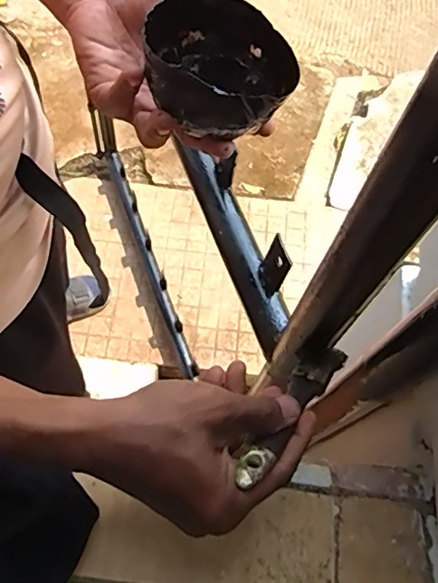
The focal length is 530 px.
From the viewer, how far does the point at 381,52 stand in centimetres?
178.7

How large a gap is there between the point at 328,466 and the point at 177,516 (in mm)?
142

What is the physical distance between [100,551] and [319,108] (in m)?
1.554

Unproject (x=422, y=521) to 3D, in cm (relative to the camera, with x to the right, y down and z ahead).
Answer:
(13.9, 15.7, 36.6)

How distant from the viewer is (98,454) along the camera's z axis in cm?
26.1

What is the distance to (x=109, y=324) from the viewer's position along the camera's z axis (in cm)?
130.8

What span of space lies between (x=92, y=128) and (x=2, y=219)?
1087 millimetres

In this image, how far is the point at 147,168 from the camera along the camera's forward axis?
1.472 metres

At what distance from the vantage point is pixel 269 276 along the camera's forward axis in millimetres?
510

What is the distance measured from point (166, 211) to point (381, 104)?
756mm

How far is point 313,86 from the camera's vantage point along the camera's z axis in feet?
5.445

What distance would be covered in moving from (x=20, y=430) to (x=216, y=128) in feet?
0.630

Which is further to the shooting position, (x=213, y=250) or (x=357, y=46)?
(x=357, y=46)

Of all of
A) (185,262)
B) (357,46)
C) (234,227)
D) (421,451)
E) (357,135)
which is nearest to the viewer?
(421,451)

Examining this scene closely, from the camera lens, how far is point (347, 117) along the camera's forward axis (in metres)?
1.623

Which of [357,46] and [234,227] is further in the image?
[357,46]

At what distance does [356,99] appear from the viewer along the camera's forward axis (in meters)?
1.661

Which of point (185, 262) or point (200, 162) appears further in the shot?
point (185, 262)

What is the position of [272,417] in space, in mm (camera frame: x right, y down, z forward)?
(30, 71, 298)

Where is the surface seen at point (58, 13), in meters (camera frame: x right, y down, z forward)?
(-0.110, -0.191, 0.353)

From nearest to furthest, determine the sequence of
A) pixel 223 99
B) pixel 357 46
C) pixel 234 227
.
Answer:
pixel 223 99
pixel 234 227
pixel 357 46

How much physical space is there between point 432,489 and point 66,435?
0.863ft

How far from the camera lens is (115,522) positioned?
344 mm
